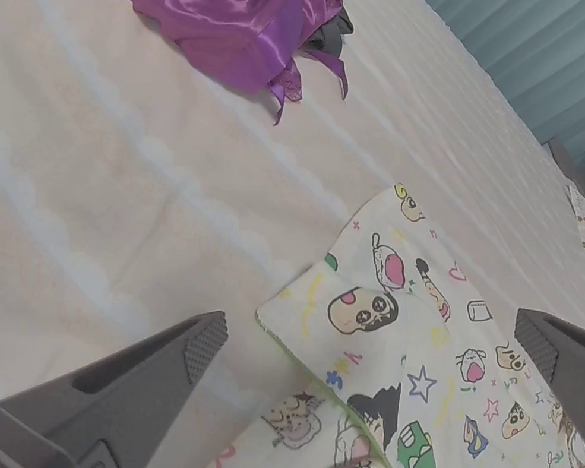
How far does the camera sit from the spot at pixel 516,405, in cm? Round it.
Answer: approximately 27 centimeters
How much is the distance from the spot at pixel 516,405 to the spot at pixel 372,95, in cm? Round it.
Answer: approximately 41 centimeters
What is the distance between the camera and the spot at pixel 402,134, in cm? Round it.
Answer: approximately 35 centimeters
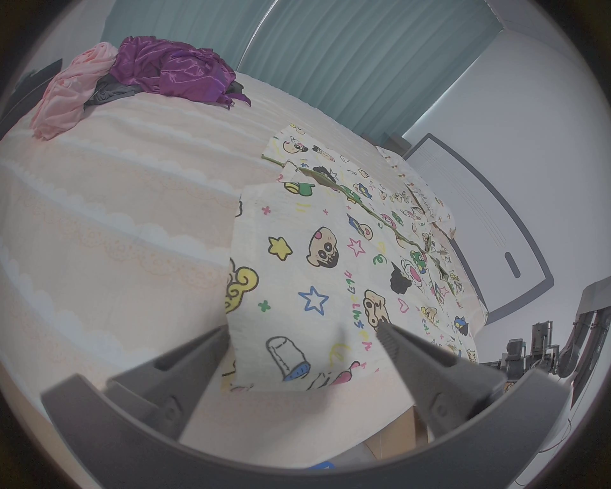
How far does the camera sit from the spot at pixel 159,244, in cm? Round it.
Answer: approximately 9 centimeters
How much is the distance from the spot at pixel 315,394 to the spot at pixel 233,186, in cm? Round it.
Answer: approximately 19 centimeters
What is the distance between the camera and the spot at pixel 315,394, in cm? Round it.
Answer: approximately 9 centimeters
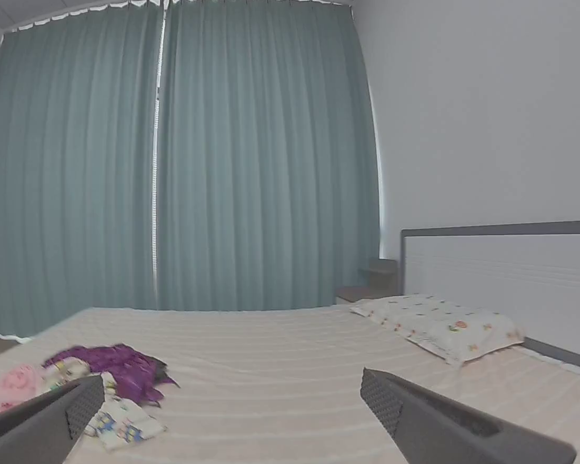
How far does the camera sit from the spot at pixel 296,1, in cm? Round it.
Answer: approximately 200 centimeters
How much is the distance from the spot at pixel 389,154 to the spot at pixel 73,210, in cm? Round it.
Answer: approximately 231 centimeters
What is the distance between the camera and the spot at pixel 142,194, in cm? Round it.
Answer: approximately 167 centimeters
